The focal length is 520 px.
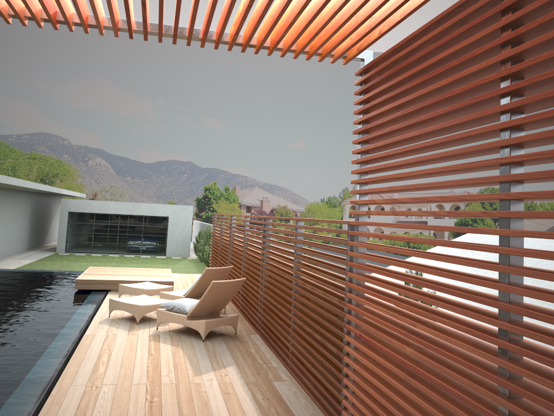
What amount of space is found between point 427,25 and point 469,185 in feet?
3.66

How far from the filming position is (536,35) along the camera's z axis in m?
2.39

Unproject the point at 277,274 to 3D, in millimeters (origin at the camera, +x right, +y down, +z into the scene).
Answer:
(12, 889, 7101)

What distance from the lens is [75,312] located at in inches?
345

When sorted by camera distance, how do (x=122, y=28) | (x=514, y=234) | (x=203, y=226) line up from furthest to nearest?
(x=203, y=226) > (x=122, y=28) > (x=514, y=234)

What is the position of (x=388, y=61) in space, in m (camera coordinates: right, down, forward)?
(0.83, -1.08, 3.79)

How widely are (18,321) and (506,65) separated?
7724 millimetres

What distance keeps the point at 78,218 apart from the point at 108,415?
24.6 m

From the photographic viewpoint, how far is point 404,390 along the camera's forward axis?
3.37 metres

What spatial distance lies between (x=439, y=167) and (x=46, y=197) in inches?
1229

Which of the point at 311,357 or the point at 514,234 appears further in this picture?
the point at 311,357

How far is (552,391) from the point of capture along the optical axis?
2.32 meters

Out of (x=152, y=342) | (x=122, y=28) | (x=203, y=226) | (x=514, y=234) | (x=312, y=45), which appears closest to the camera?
(x=514, y=234)

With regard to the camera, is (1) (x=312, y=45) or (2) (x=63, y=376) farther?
(2) (x=63, y=376)

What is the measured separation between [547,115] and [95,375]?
5.02m

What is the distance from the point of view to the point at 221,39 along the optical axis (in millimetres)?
4076

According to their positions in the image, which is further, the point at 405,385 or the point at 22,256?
the point at 22,256

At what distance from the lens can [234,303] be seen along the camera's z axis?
10.3m

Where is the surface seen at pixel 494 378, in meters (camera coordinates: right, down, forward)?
(1.02, 0.79, 2.51)

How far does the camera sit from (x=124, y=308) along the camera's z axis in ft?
27.3

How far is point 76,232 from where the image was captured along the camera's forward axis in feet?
89.7

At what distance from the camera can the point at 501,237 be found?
8.33 ft

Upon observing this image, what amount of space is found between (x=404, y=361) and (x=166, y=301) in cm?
580
